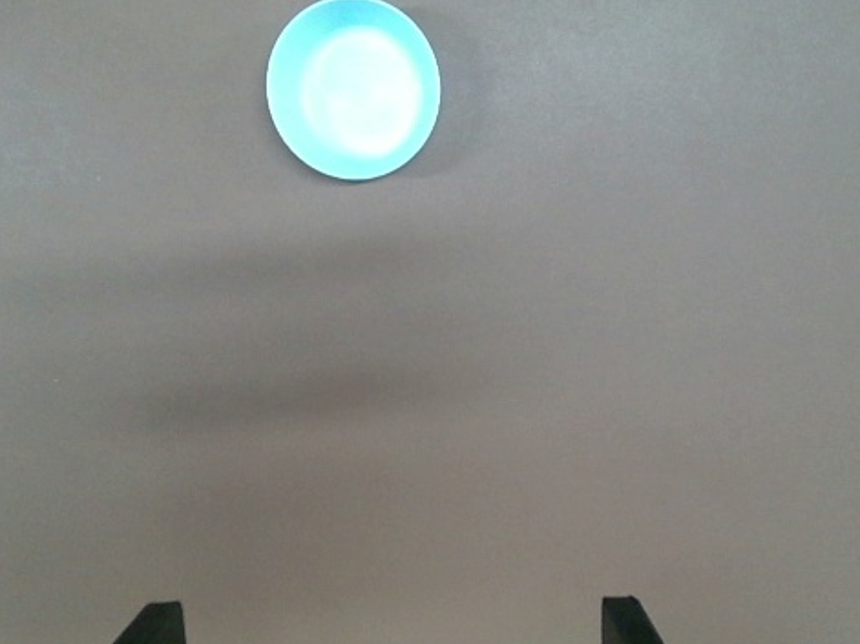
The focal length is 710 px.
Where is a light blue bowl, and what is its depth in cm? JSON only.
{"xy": [353, 77], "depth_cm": 51.8}
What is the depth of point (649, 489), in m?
0.598
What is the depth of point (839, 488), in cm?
59.5
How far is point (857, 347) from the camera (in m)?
0.563
